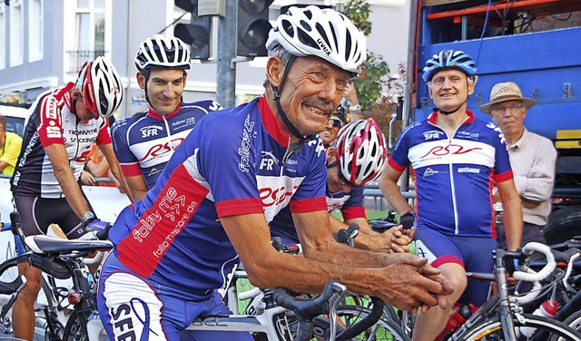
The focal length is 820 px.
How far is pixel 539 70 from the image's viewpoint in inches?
282

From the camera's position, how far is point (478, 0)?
796cm

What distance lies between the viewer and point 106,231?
4.52 metres

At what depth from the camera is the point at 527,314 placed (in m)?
4.34

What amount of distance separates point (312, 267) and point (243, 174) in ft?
1.21

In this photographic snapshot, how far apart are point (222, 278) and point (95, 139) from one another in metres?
3.25

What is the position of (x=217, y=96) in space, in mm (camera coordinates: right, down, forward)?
(-665, -673, 7492)

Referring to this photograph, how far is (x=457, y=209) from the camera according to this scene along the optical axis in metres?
5.04

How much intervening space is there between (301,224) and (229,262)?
31 centimetres

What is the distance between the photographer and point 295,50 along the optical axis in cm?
275

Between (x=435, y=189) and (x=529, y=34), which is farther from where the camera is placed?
(x=529, y=34)

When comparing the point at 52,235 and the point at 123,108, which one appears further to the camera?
the point at 123,108

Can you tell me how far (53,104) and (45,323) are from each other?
149 cm

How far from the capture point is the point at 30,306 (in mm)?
5660

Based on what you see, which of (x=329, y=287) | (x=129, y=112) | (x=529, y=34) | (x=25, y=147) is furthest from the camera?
(x=129, y=112)

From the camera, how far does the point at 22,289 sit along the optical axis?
5555 millimetres

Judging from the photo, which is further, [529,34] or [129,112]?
[129,112]

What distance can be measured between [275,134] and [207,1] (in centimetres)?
472

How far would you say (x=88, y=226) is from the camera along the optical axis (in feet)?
15.4

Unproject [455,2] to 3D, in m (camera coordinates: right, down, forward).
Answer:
(1.60, -1.63, 7.98)

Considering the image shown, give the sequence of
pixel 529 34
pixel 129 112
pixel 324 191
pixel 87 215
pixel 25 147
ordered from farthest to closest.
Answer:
pixel 129 112 → pixel 529 34 → pixel 25 147 → pixel 87 215 → pixel 324 191

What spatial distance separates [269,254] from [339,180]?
2651 millimetres

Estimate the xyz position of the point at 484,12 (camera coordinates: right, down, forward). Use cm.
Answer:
(184, -150, 782)
